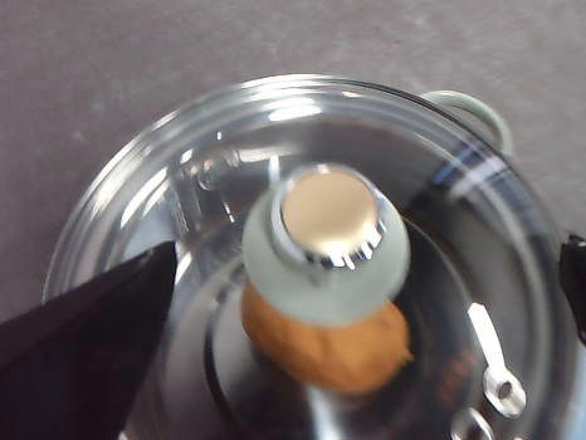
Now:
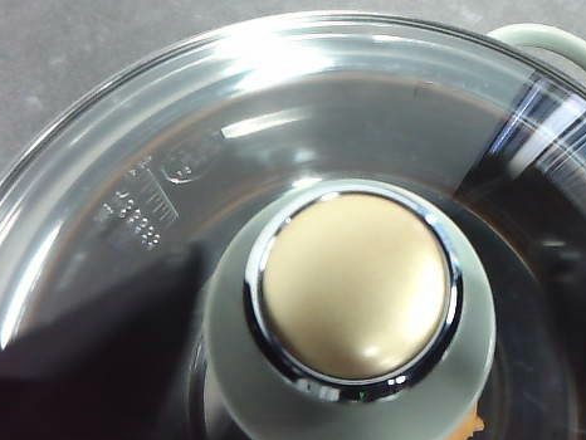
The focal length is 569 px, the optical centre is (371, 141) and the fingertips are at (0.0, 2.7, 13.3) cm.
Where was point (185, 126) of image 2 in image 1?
[216, 148]
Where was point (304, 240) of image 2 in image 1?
[303, 193]
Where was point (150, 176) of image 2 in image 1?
[190, 182]
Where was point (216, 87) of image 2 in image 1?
[239, 122]
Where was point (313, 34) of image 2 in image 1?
[304, 90]
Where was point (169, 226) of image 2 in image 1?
[195, 221]
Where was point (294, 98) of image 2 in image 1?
[290, 132]
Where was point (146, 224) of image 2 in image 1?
[183, 217]
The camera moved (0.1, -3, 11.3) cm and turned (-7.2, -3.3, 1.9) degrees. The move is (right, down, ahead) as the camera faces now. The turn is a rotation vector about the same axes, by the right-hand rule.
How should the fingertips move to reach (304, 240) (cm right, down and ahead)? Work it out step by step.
Match in image 1: (303, 193)
Lens distortion: small
With the camera's turn undone = (303, 193) rotated by (7.2, 3.3, -1.9) degrees = (337, 123)
Shift in y = 123 - 240 = -117 px
Pixels from centre = 123 - 141 = -18 px
Depth = (focal length * move down - pixels from centre * move ahead) / shift = (569 * (-3) - (-18) * 11.3) / (-117) = (-1707 - (-203.4)) / (-117) = -1503.6 / (-117) = 12.9 cm
Right of the camera = (x - centre x) * depth / focal length = (304 - 371) * 12.9 / 569 = -1.5 cm
Down from the camera = (y - centre y) * depth / focal length = (240 - 141) * 12.9 / 569 = 2.2 cm
From the fingertips = (right, down, depth) - fingertips = (-1.5, 2.2, 12.9) - (0.0, 2.7, 13.3) = (-1.5, -0.5, -0.4) cm
Between the fingers? yes
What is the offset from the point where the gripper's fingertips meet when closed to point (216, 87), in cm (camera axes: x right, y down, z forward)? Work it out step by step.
Match in image 1: (239, 122)
Lens distortion: small
With the camera's turn undone = (239, 122) rotated by (7.2, 3.3, -1.9) degrees = (270, 54)
Shift in x = 270 - 216 = 54 px
Pixels from centre = 270 - 371 = -101 px
Depth = (focal length * move right - pixels from centre * move ahead) / shift = (569 * 0.1 - (-101) * 11.3) / 54 = (56.9 - (-1141.3)) / 54 = 1198.2 / 54 = 22.2 cm
Right of the camera = (x - centre x) * depth / focal length = (216 - 371) * 22.2 / 569 = -6.0 cm
Down from the camera = (y - centre y) * depth / focal length = (87 - 141) * 22.2 / 569 = -2.1 cm
From the fingertips = (right, down, depth) - fingertips = (-6.0, -2.1, 22.2) - (0.0, 2.7, 13.3) = (-6.0, -4.8, 8.9) cm
Between the fingers? no
